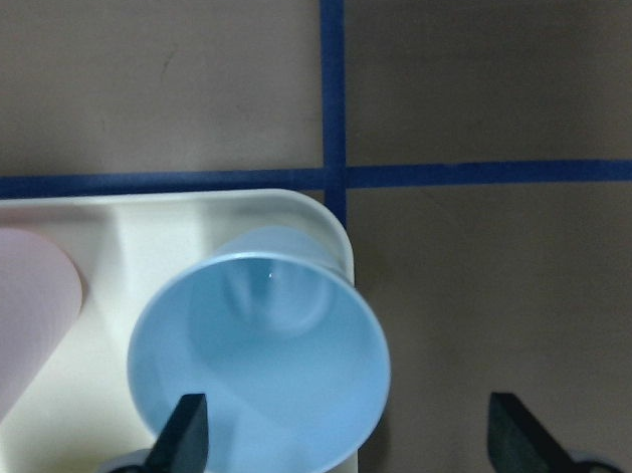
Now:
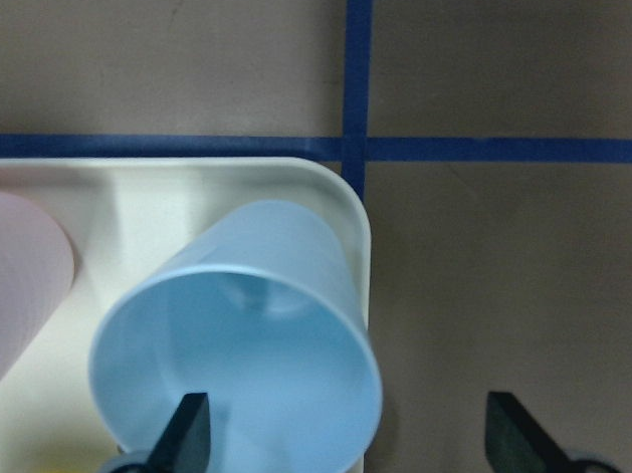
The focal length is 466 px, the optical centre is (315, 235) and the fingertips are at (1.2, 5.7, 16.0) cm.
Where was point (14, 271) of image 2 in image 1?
[27, 301]
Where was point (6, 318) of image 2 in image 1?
[21, 344]
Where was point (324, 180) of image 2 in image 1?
[307, 207]
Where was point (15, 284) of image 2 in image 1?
[28, 313]
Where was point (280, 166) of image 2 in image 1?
[267, 196]
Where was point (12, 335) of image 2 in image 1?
[27, 357]
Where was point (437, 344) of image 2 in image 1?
[427, 354]
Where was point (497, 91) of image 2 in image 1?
[465, 121]
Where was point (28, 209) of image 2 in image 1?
[39, 243]
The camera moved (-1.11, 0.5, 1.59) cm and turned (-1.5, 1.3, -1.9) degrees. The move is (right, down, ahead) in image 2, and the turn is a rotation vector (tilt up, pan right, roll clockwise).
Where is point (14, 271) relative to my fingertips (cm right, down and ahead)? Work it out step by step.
Match in image 1: (27, 301)
Lens distortion: small
With the camera's turn undone = (27, 301) rotated by (1.5, -1.3, 1.9) degrees = (11, 280)
Shift in y = 280 - 271 = 9 px, too small to triangulate
Depth by eye: about 15.2 cm
Right of the camera = (x - centre x) * depth / focal length = (14 - 315) * 15.2 / 466 = -9.8 cm
Down from the camera = (y - centre y) * depth / focal length = (271 - 235) * 15.2 / 466 = 1.2 cm
From the fingertips = (right, down, depth) - fingertips = (-9.8, 1.2, 15.2) - (1.2, 5.7, 16.0) = (-11.0, -4.5, -0.8) cm
Between the fingers? no
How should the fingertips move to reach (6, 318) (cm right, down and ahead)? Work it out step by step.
Match in image 1: (21, 344)
Lens distortion: small
With the camera's turn undone = (21, 344) rotated by (1.5, -1.3, 1.9) degrees = (4, 323)
Shift in y = 323 - 318 = 5 px, too small to triangulate
Depth by eye: about 14.2 cm
Right of the camera = (x - centre x) * depth / focal length = (6 - 315) * 14.2 / 466 = -9.4 cm
Down from the camera = (y - centre y) * depth / focal length = (318 - 235) * 14.2 / 466 = 2.5 cm
From the fingertips = (right, down, depth) - fingertips = (-9.4, 2.5, 14.2) - (1.2, 5.7, 16.0) = (-10.6, -3.2, -1.8) cm
Between the fingers? no
